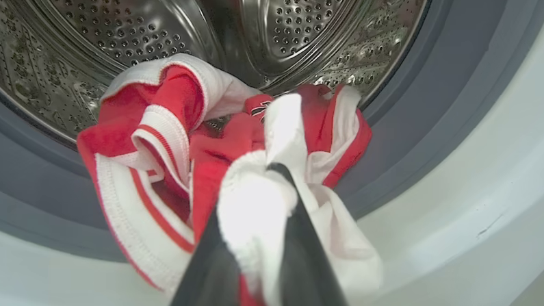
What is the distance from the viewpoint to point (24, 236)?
0.19 meters

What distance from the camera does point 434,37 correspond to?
0.19m

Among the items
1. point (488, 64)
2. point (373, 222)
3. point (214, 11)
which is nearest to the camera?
point (488, 64)

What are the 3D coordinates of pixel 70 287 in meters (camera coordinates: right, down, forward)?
(-0.136, 0.090, 0.223)

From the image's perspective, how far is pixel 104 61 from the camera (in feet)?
1.62

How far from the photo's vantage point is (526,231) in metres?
0.25

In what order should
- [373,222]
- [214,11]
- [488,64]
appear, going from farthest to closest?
1. [214,11]
2. [373,222]
3. [488,64]

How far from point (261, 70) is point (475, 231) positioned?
1.216ft

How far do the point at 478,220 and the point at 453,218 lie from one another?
1.7 cm

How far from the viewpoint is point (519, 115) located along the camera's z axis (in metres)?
0.19

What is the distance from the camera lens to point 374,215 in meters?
0.23

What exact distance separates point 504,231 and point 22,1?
571 mm

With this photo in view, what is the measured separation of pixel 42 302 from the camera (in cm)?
22.6

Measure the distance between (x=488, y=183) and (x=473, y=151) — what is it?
36 mm

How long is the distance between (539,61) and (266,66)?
38.7 centimetres

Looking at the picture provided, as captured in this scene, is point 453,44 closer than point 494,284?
Yes

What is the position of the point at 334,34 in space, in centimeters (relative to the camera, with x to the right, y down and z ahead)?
(9.3, -17.6, 48.9)

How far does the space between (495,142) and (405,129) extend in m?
0.06

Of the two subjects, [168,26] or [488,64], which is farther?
[168,26]

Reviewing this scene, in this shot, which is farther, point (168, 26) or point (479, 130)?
point (168, 26)

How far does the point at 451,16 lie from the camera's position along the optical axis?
0.574 ft

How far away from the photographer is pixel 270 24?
477mm

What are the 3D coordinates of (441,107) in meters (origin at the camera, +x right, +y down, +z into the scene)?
(0.095, -0.026, 0.186)
